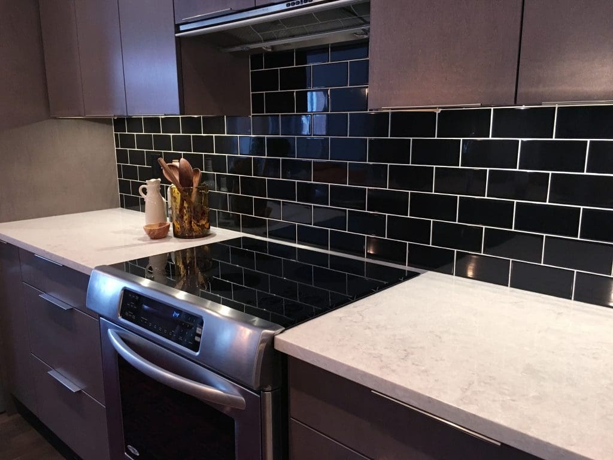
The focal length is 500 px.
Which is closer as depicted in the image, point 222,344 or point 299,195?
point 222,344

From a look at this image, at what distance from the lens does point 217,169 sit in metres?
2.29

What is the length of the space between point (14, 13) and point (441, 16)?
2089mm

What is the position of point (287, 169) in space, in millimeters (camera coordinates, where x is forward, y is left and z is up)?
(2012, 78, 242)

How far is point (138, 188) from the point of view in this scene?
2.72 metres

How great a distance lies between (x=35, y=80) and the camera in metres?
2.41

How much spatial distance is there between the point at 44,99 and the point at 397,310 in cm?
209

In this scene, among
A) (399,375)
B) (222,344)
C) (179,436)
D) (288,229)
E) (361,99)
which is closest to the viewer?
(399,375)

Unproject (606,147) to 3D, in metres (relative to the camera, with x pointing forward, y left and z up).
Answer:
(1.24, -0.74, 0.20)

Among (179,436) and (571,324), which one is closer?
(571,324)

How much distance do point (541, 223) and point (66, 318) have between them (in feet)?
5.45

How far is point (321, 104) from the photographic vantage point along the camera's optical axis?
6.01 feet

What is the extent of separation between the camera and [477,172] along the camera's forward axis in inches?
58.2

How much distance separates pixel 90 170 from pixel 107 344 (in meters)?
1.37

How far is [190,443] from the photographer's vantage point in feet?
4.55

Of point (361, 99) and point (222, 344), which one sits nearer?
point (222, 344)

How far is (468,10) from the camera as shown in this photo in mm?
1066

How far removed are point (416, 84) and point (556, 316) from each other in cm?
67

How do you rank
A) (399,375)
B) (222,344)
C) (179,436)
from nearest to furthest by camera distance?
1. (399,375)
2. (222,344)
3. (179,436)

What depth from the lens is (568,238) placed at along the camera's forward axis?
134 centimetres

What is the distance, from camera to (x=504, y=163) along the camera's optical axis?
4.66 ft

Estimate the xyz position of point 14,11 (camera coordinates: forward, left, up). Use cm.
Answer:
(230, 133, 100)

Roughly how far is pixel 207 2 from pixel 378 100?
0.76 meters
